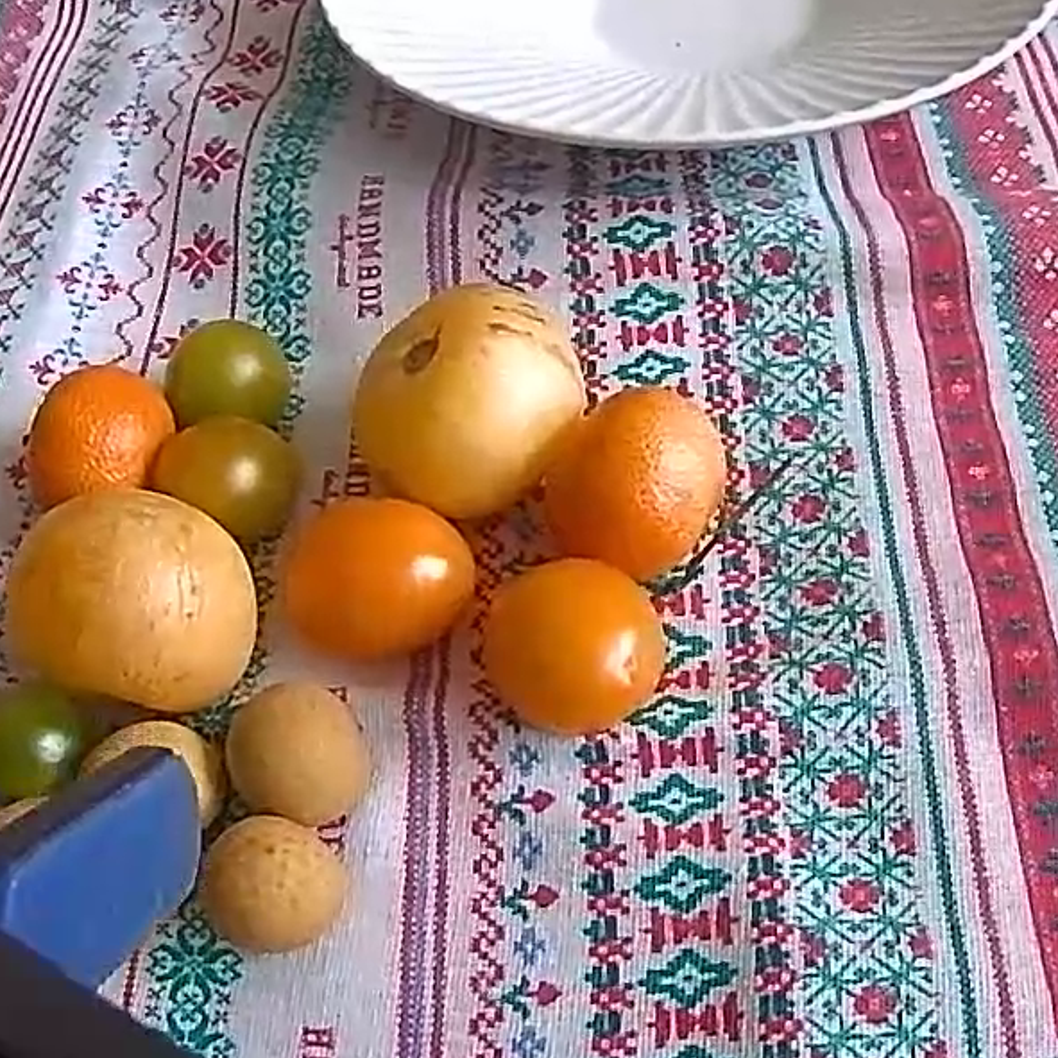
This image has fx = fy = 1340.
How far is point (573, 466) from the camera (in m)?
0.256
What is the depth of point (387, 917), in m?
0.231
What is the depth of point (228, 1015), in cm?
22.0
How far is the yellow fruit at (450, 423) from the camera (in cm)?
27.0
